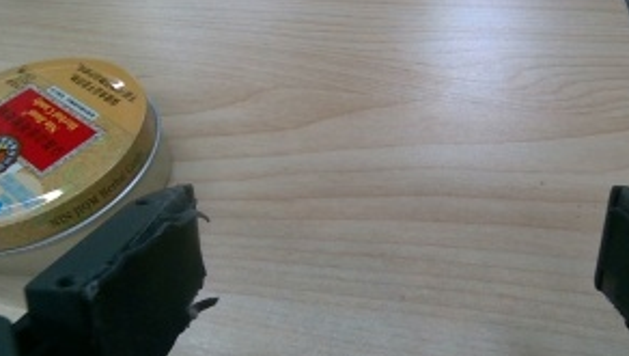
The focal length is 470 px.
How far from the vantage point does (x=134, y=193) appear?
137mm

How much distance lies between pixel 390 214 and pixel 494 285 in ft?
0.117

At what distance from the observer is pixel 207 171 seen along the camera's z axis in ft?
0.515

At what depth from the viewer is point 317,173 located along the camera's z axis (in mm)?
152

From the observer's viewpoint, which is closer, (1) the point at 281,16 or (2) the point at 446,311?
(2) the point at 446,311

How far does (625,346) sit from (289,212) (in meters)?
0.095

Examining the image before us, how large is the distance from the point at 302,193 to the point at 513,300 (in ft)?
0.225

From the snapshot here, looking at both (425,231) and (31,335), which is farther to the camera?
(425,231)

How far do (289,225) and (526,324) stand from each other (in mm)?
70

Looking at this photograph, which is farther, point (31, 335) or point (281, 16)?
point (281, 16)

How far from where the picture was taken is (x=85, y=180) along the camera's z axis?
0.128 m

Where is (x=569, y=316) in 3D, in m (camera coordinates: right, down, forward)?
(0.065, 0.035, 0.112)

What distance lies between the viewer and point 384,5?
21.4cm

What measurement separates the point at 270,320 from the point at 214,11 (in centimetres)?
15.6

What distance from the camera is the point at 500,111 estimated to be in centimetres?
16.2

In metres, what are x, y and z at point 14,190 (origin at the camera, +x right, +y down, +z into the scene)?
(-0.076, 0.003, 0.127)

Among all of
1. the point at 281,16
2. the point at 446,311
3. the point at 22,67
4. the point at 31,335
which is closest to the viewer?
the point at 31,335

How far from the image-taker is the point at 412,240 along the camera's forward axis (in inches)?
5.17

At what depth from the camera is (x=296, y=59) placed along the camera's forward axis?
192mm

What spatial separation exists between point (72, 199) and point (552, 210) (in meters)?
0.132

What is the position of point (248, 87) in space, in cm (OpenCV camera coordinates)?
(-2.5, -3.5, 18.3)

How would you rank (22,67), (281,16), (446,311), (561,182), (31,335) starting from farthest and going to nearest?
(281,16) > (22,67) > (561,182) > (446,311) > (31,335)

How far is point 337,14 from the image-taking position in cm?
21.2
